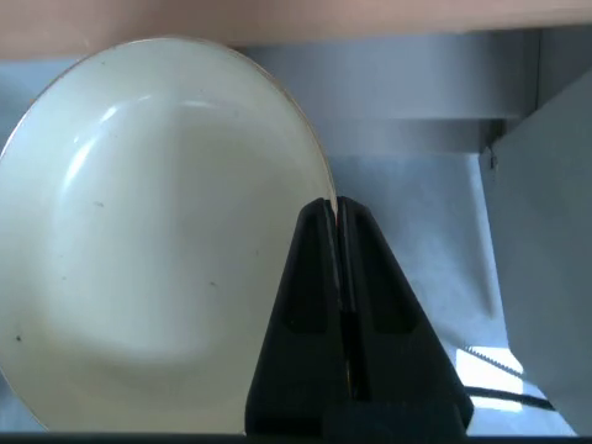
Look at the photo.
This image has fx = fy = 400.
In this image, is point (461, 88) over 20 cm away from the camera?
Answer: yes
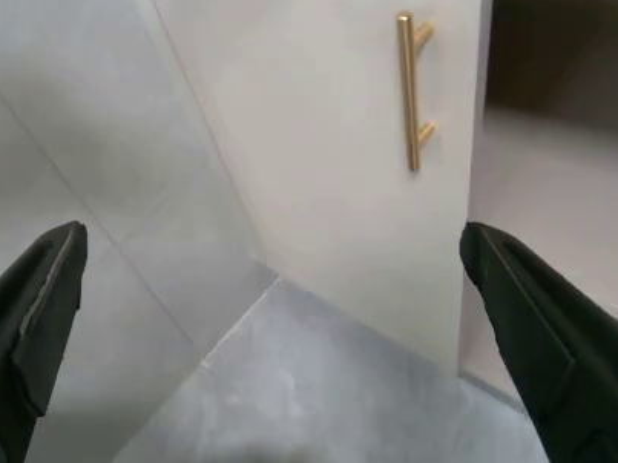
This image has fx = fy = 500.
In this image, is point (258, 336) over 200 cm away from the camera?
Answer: no
